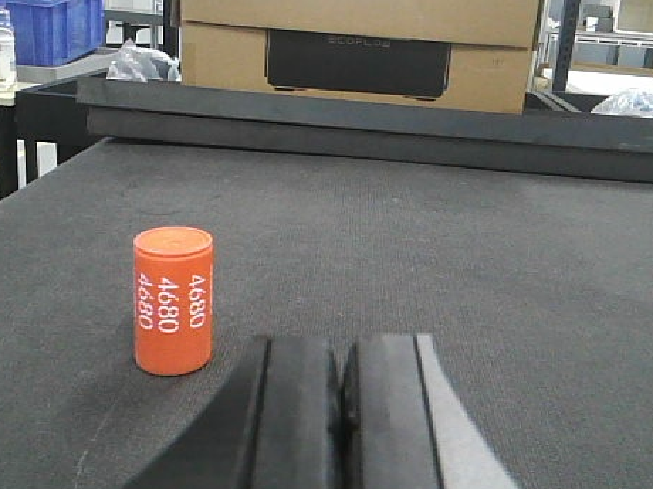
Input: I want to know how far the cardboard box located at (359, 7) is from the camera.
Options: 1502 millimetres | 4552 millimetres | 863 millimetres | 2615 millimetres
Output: 863 millimetres
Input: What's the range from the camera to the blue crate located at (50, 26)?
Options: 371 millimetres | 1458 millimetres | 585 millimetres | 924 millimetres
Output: 1458 millimetres
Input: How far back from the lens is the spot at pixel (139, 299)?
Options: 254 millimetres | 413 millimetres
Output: 413 millimetres
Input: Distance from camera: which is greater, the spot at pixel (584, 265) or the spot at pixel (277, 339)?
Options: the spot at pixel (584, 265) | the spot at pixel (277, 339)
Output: the spot at pixel (584, 265)
